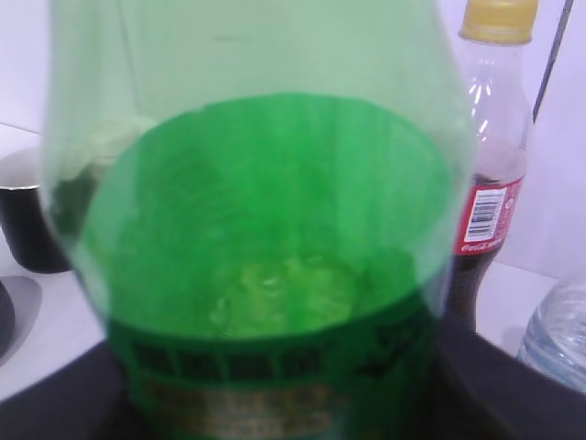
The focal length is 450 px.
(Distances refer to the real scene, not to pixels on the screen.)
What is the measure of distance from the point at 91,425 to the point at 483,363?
2.30 inches

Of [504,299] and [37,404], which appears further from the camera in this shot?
[504,299]

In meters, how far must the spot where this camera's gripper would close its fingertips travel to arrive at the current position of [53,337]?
0.274

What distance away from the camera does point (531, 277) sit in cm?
34.1

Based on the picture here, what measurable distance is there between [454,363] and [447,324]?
0.015 metres

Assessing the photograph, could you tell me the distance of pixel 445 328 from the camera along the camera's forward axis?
0.085 metres

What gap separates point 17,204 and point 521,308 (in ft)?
1.203

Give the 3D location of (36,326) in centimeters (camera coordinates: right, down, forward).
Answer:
(-18.9, 9.0, 33.1)

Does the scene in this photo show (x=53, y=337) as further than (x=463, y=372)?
Yes

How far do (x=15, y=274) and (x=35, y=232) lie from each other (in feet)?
0.174

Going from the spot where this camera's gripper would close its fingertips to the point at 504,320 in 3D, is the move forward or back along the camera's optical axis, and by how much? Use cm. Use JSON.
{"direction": "forward", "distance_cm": 19.0}

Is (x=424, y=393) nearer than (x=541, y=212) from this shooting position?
Yes

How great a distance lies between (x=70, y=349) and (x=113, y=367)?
28.2cm

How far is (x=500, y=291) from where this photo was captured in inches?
13.01

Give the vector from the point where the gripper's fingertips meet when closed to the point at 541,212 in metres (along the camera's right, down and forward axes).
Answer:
(0.186, -0.019, 0.218)

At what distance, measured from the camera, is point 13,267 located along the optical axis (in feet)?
1.230

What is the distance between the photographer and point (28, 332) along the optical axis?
12.90 inches

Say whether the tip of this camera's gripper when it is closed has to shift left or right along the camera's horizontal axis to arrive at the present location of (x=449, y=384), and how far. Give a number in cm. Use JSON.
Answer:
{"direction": "right", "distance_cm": 2.4}

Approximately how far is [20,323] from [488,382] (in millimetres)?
358

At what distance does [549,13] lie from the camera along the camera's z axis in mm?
275

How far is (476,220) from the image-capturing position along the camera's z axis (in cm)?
23.7

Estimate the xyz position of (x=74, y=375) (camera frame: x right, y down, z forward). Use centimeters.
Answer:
(-3.5, 2.7, 7.2)

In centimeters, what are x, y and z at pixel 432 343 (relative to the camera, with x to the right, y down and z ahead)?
(2.4, 2.5, 8.0)

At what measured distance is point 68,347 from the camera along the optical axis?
1.037 feet

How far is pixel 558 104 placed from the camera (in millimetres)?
298
